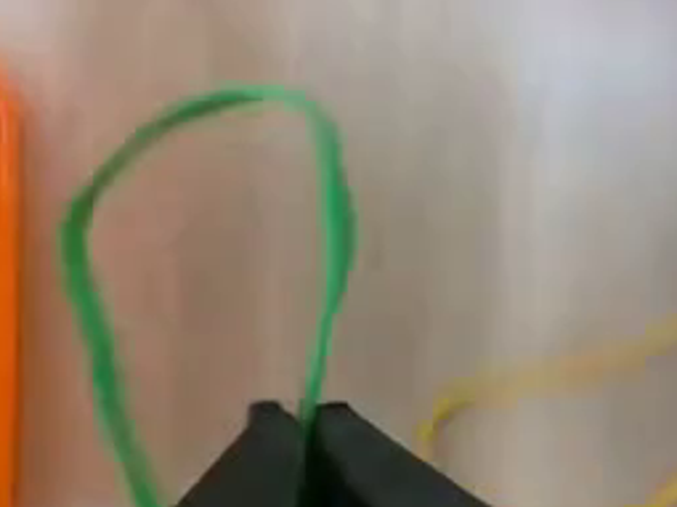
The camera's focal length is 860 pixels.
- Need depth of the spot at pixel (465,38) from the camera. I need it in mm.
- 145 millimetres
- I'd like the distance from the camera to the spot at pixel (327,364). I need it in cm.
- 15.0 centimetres
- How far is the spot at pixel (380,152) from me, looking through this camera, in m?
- 0.147 metres
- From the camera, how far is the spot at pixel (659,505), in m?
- 0.148 metres
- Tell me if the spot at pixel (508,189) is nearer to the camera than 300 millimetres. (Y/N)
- Y
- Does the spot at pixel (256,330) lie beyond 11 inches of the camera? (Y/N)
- N
